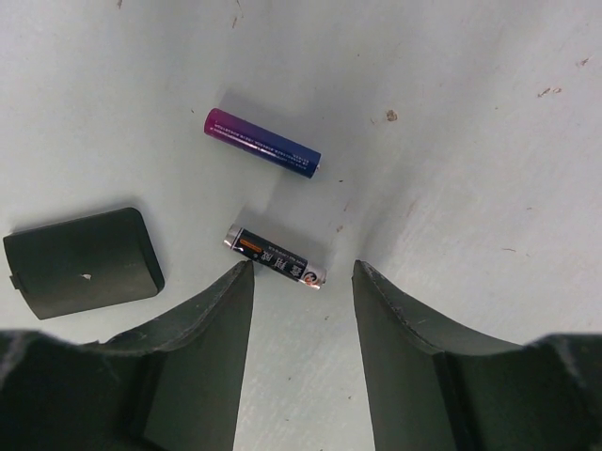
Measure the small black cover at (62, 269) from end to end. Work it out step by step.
Real span ≈ 5.7 cm
Edge pixels: (12, 281), (152, 249)
Span in pixels = √((152 - 12)² + (281 - 249)²) = 144 px
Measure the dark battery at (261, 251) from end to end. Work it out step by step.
Real span ≈ 4.4 cm
Edge pixels: (227, 234), (324, 282)
Span in pixels = √((324 - 227)² + (282 - 234)²) = 108 px
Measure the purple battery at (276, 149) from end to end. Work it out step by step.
Real span ≈ 4.2 cm
Edge pixels: (207, 119), (317, 167)
Span in pixels = √((317 - 207)² + (167 - 119)²) = 120 px
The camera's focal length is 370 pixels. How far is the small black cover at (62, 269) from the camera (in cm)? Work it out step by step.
Distance = focal length · real span / span in pixels = 370 · 5.7 / 144 = 14.6 cm
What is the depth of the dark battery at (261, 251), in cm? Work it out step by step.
Distance = focal length · real span / span in pixels = 370 · 4.4 / 108 = 15.1 cm
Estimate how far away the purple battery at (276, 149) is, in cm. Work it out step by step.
Distance = focal length · real span / span in pixels = 370 · 4.2 / 120 = 12.9 cm
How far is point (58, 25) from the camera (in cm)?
13.0
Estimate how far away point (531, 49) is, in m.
0.130
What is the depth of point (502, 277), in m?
0.154
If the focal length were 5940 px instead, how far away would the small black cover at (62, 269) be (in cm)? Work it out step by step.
Distance = focal length · real span / span in pixels = 5940 · 5.7 / 144 = 235.1 cm
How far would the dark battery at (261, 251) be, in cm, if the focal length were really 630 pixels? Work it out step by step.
Distance = focal length · real span / span in pixels = 630 · 4.4 / 108 = 25.7 cm
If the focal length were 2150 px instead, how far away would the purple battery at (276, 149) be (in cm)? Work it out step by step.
Distance = focal length · real span / span in pixels = 2150 · 4.2 / 120 = 75.2 cm
